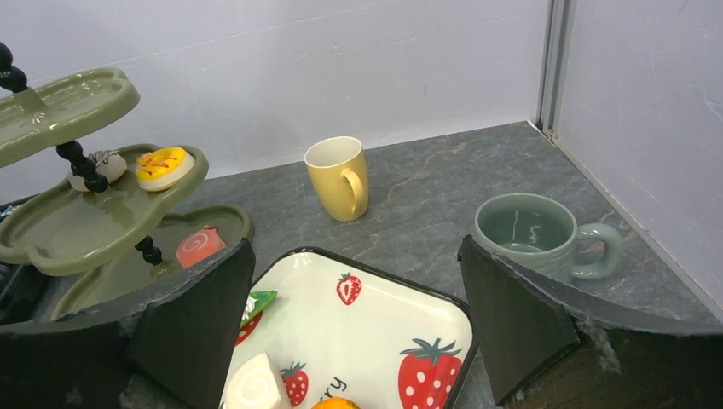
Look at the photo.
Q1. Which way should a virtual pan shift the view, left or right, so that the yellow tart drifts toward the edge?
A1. right

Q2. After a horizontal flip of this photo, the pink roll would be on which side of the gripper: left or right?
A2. right

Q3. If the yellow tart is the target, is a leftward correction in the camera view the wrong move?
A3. no

